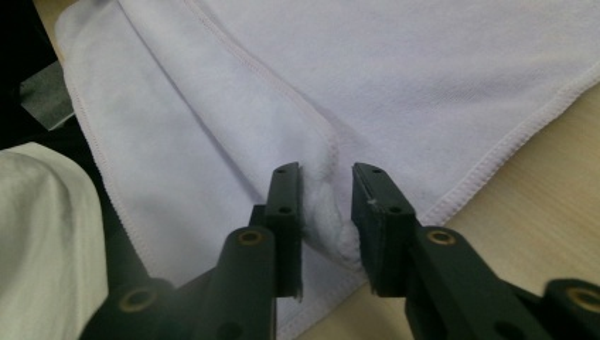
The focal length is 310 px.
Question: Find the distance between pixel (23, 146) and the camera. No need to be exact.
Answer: ~0.32 metres

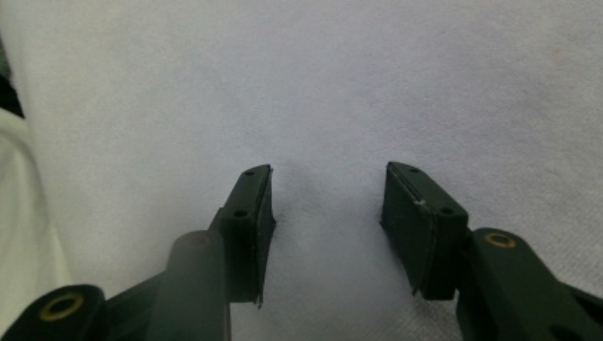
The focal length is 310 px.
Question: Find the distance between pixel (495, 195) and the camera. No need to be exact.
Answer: ~0.12 metres

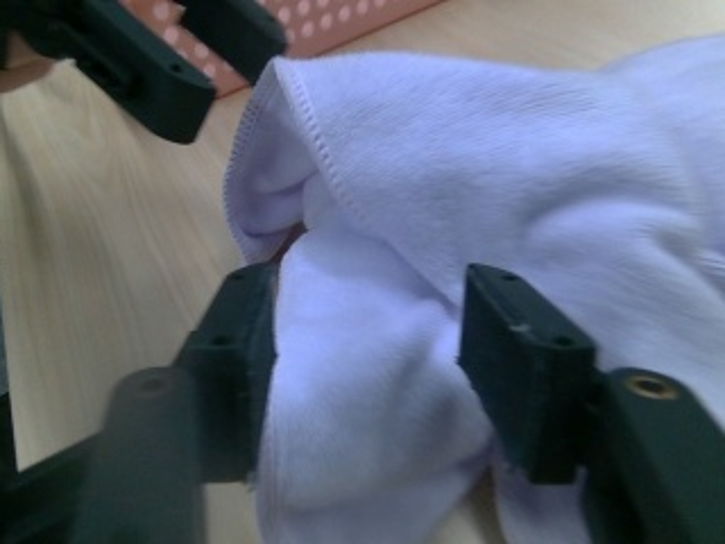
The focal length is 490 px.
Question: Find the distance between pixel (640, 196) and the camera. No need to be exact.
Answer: ~0.16 metres

